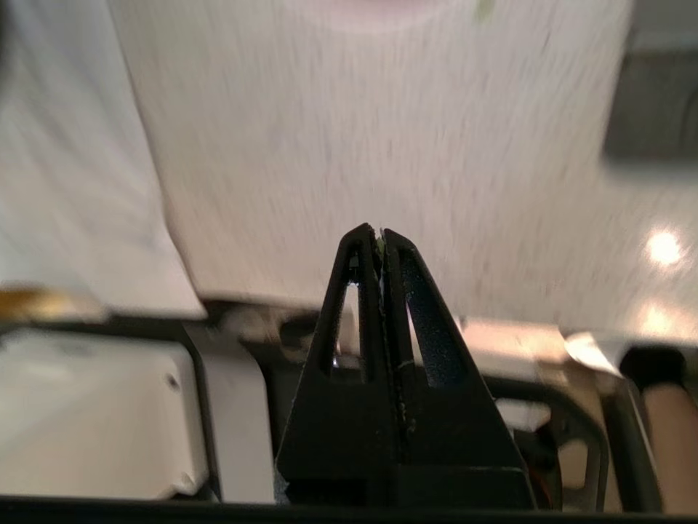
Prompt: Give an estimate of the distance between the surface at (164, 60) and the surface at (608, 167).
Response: Roughly 0.240m

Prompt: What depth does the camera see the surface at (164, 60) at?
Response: Roughly 0.256m

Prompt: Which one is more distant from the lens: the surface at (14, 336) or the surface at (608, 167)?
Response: The surface at (14, 336)

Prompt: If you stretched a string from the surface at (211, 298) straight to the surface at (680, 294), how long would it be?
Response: Roughly 0.298m

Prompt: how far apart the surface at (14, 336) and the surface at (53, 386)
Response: Roughly 0.119m

